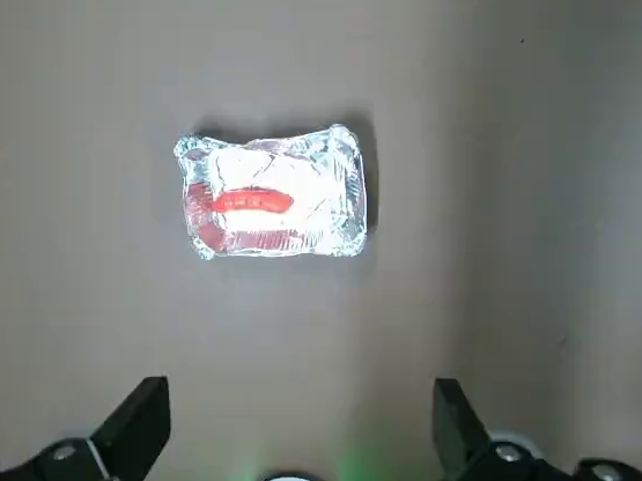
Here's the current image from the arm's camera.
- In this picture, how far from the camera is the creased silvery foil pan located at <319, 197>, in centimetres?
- The camera is 57.2 cm from the creased silvery foil pan located at <319, 197>.
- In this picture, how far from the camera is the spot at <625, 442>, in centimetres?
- The camera is 65.2 cm from the spot at <625, 442>.
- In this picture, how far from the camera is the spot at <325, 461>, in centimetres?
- The camera is 71.0 cm from the spot at <325, 461>.
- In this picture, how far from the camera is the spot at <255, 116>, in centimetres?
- The camera is 56.3 cm from the spot at <255, 116>.
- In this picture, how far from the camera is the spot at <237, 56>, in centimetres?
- The camera is 54.4 cm from the spot at <237, 56>.
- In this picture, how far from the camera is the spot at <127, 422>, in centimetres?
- The camera is 11.3 cm from the spot at <127, 422>.
